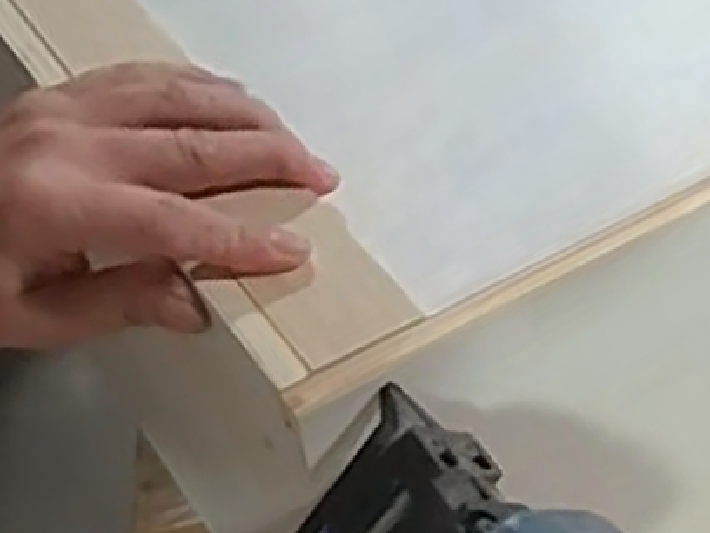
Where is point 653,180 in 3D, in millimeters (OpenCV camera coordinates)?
(109, -32, 429)

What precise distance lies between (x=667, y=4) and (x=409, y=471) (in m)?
0.269

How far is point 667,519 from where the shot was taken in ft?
1.759

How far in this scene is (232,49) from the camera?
0.497 metres

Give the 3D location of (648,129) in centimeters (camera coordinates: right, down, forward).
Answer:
(11.2, -5.2, 45.2)

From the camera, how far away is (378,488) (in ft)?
1.113

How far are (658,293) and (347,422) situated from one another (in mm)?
132

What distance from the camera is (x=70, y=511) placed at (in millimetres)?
1630

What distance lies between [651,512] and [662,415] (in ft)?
0.215

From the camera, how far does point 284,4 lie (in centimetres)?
52.2

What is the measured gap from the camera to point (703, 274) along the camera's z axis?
0.428m

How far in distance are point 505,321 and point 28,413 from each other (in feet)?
4.692

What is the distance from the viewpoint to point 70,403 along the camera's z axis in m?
1.715

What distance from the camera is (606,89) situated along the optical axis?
474 millimetres

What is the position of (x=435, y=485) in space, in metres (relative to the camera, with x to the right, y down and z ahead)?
(0.022, 0.060, 0.324)

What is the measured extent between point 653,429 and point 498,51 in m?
0.167

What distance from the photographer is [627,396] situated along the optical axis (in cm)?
45.6
